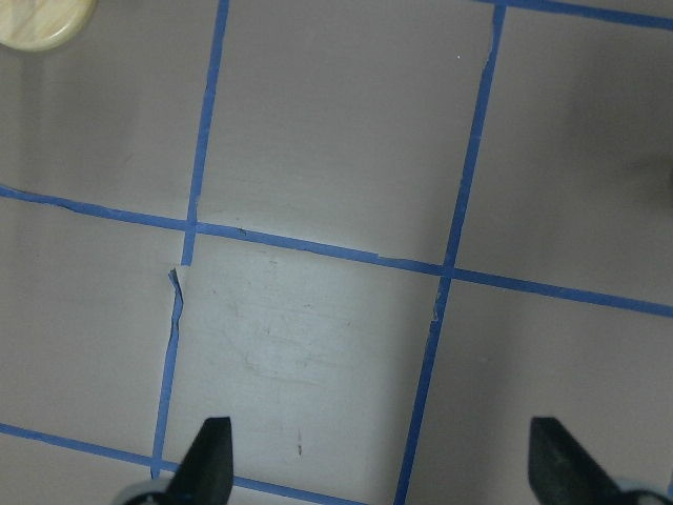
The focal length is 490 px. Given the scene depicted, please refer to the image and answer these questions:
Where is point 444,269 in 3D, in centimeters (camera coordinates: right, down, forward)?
(9.2, 1.6, 43.4)

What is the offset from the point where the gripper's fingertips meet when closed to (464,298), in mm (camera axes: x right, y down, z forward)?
(98, -17, 275)

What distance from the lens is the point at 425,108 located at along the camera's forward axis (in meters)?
0.421

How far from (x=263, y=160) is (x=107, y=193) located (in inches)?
5.92

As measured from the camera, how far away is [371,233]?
0.436 m

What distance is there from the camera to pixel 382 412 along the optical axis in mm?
452

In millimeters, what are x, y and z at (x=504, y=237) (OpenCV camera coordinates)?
(143, -13, 427)

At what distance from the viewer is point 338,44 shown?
0.422 m

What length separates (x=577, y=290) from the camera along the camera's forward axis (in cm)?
42.6

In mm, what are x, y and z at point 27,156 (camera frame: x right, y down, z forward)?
(-294, -89, 455)

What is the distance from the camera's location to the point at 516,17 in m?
0.408

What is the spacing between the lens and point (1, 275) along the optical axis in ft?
1.539

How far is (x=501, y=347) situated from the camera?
43.7cm

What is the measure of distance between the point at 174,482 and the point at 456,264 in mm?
353

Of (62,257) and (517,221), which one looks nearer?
(517,221)

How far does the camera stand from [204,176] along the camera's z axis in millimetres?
443

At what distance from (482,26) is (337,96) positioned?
0.443ft

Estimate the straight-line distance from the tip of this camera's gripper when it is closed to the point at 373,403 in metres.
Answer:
0.304

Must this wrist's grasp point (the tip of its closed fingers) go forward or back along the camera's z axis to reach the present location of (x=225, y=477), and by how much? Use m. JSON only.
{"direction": "back", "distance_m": 0.022}

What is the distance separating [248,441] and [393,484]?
0.143 metres

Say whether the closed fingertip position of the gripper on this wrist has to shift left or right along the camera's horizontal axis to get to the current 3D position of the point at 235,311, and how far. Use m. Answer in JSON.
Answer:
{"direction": "left", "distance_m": 0.111}

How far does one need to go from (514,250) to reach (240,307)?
0.253 metres

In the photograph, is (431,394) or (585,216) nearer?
(585,216)
